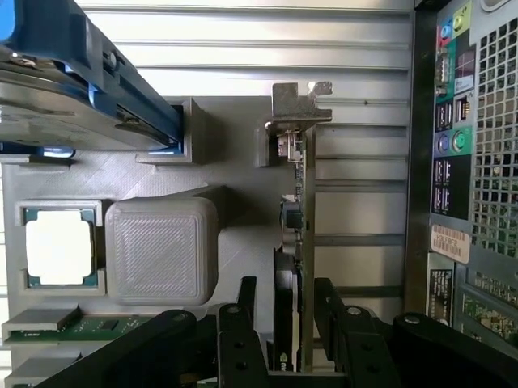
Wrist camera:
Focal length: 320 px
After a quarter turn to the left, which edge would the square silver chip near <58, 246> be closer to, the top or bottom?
bottom
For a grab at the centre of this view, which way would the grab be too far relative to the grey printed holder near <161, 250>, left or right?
right
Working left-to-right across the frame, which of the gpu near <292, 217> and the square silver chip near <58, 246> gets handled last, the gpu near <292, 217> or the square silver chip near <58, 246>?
the gpu
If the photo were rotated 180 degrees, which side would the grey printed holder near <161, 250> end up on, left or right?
right
